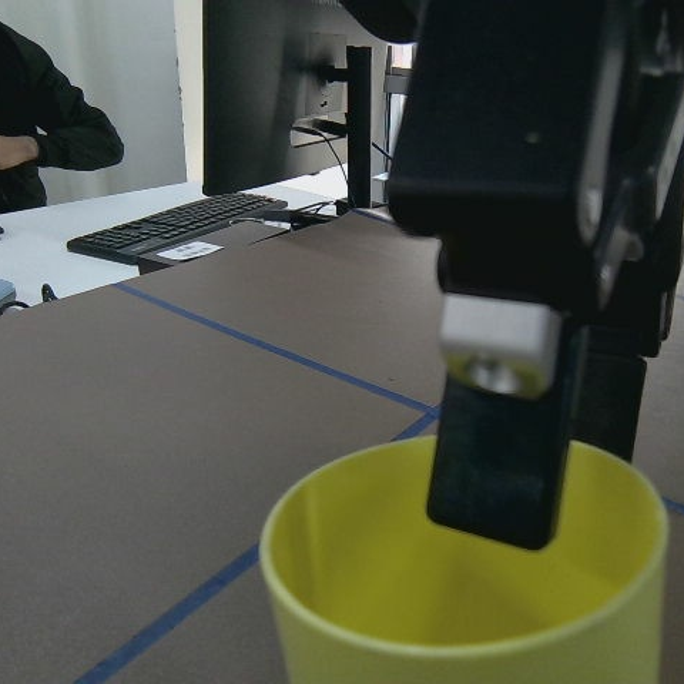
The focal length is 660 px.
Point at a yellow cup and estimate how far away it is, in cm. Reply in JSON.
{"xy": [388, 597], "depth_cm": 14.9}
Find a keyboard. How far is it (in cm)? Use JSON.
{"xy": [121, 242], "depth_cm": 102.5}
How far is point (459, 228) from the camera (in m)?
0.097
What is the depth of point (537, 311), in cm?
10.2
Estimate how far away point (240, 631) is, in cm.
31.1
